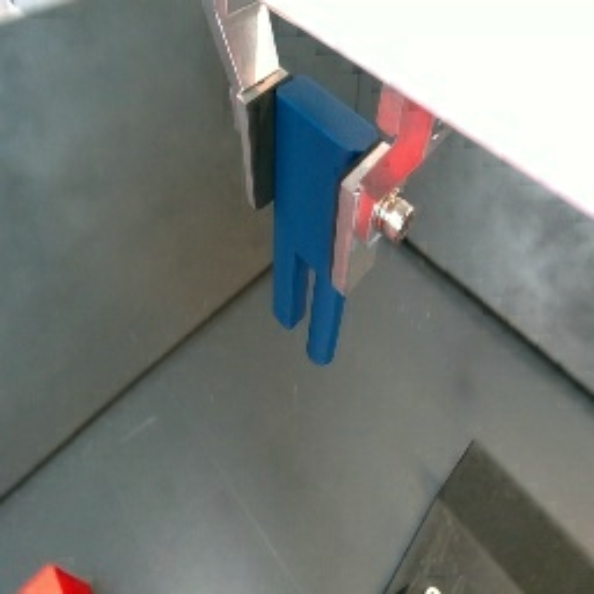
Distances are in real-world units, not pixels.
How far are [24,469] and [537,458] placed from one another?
14.94 inches

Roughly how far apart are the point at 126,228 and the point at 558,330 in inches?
14.40

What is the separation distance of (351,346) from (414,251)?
0.119m

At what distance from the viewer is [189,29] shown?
0.997ft

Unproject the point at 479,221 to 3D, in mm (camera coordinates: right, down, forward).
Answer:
(180, -54, 343)

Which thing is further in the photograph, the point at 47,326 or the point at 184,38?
the point at 184,38

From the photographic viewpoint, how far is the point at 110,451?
26.9 cm

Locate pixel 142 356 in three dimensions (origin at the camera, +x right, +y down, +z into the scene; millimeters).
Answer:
(-119, 36, 292)

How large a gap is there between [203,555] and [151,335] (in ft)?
0.432

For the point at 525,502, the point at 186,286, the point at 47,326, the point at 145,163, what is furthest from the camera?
the point at 186,286

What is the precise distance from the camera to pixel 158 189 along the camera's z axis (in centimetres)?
29.5

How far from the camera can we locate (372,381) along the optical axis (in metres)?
0.305

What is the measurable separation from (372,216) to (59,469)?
27.0 cm

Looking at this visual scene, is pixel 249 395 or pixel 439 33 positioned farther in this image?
pixel 249 395

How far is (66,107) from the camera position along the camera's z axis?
0.848 ft

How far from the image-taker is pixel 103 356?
0.276m

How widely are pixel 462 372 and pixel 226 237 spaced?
8.92 inches

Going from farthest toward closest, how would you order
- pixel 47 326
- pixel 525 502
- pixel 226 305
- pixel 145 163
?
pixel 226 305
pixel 145 163
pixel 47 326
pixel 525 502

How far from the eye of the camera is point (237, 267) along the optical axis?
0.335m

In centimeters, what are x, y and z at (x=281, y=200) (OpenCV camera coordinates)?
(-0.3, -2.9, 14.5)

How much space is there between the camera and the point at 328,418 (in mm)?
288

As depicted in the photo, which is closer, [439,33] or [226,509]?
[439,33]

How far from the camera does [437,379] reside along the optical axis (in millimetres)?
309
